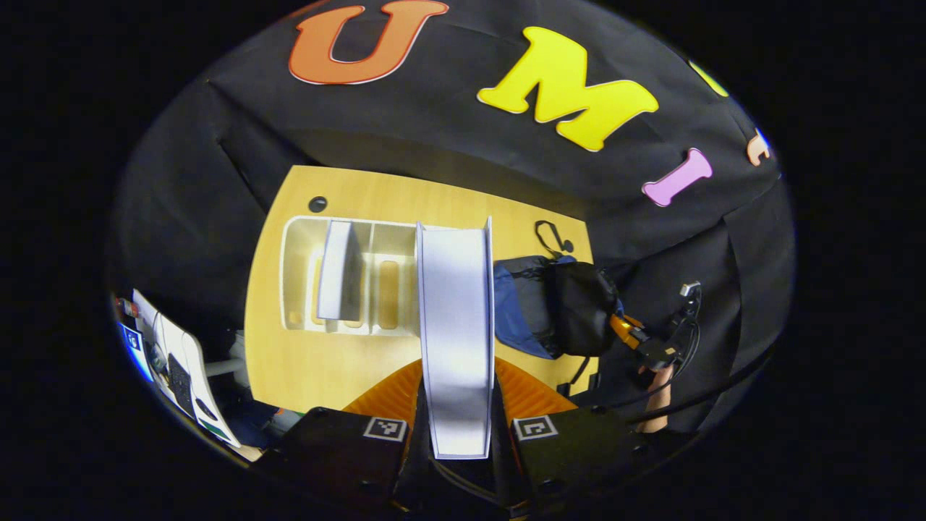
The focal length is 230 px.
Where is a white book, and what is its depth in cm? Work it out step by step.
Location: (454, 250)
Edge pixels: (421, 340), (494, 338)
Size in the image = sqrt((494 - 421)**2 + (340 - 338)**2) = 73 px
True size ~ 3.8 cm
Distance = focal length * true size / size in the image = 230 * 3.8 / 73 = 12.0 cm
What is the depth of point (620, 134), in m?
0.358
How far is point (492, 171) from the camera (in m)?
0.579
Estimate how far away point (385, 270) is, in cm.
51.2
